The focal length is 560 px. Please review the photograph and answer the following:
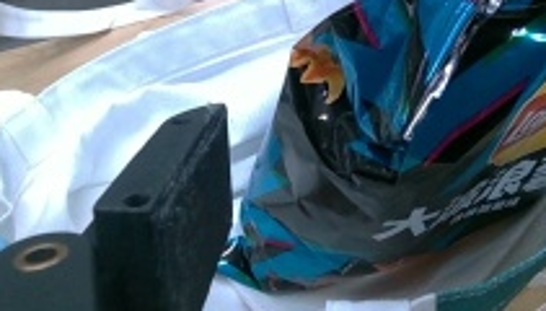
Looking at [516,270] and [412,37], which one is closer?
[412,37]

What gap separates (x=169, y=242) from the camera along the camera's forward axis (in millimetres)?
75

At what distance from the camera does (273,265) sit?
25.4 cm

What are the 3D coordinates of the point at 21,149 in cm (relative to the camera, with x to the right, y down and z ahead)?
(-11.1, -0.4, 26.4)

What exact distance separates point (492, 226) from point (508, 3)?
0.126 meters

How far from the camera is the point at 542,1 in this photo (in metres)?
0.135

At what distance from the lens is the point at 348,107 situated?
180mm

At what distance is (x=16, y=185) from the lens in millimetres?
252

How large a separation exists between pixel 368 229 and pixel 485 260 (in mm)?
75

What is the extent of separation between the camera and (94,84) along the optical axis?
1.011 ft

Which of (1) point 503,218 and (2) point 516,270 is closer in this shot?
(2) point 516,270

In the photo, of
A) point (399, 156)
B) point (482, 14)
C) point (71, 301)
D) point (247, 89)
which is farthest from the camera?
point (247, 89)

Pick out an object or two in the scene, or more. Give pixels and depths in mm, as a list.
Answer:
- tote (104, 99): 312 mm
- crinkled blue foil snack bag (456, 99): 145 mm

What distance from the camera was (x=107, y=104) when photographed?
31.1 centimetres

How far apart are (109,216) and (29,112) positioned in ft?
0.733

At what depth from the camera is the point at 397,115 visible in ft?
0.491

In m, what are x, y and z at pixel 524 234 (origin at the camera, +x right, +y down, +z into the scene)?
(0.104, 0.033, 0.226)

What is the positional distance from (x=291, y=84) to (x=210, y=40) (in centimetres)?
14.7
